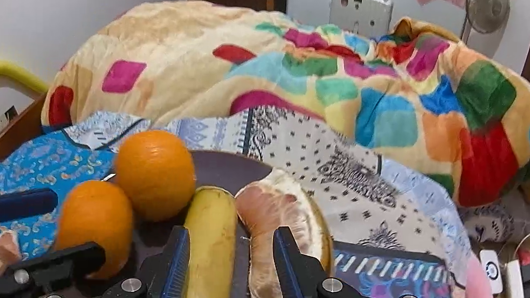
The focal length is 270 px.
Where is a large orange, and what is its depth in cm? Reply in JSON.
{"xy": [153, 165], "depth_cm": 16.2}
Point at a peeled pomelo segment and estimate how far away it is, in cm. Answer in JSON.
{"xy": [274, 202], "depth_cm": 18.3}
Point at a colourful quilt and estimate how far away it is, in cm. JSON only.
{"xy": [411, 94], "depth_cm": 43.5}
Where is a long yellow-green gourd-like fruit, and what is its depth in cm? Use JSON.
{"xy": [211, 218], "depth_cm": 16.0}
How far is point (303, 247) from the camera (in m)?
0.148
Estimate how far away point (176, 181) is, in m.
0.168
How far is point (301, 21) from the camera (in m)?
1.643
